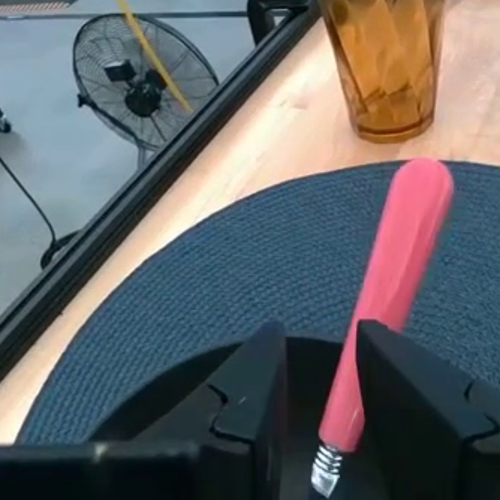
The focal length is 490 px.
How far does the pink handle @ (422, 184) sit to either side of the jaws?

36 millimeters to the right.

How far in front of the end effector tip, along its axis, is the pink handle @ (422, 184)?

51 millimeters.

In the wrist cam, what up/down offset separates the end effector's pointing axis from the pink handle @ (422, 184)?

24 millimeters up.

